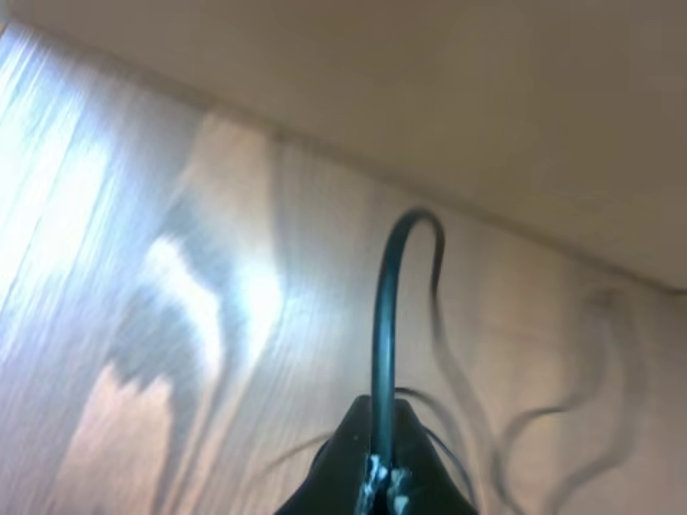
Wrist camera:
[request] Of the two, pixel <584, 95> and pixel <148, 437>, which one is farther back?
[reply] Pixel <148, 437> is more distant.
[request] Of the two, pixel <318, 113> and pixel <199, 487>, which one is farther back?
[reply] Pixel <318, 113> is more distant.
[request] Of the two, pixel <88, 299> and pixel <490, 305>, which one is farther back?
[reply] Pixel <490, 305> is more distant.
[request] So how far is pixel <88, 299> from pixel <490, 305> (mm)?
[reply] Straight line: 323 mm.
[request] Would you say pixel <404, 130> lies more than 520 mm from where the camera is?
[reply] No.
